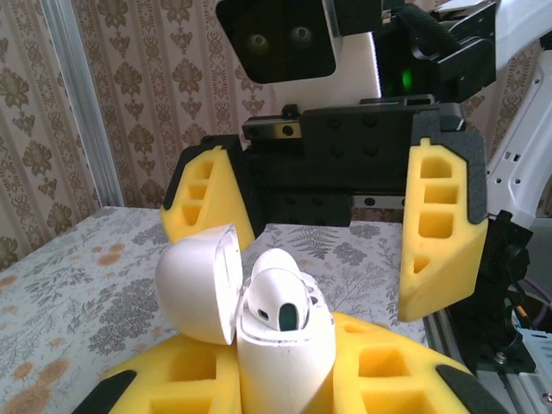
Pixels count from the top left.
Between the surface at (258, 244) and the surface at (176, 358), the one more in the foreground is the surface at (176, 358).
The range from the camera to the surface at (200, 117) is 74.2 cm.
Of the surface at (169, 59) and the surface at (488, 314), the lower depth value goes to the surface at (488, 314).
For the surface at (116, 97) versus the surface at (318, 32), the deeper object is the surface at (116, 97).
Straight-line distance, the surface at (488, 314) to the surface at (169, 59): 72.0 cm.
The estimated distance from the surface at (116, 97) to the surface at (200, 117) is 20.5 cm.
The estimated distance from the surface at (176, 358) to the surface at (318, 32) is 11.5 cm.
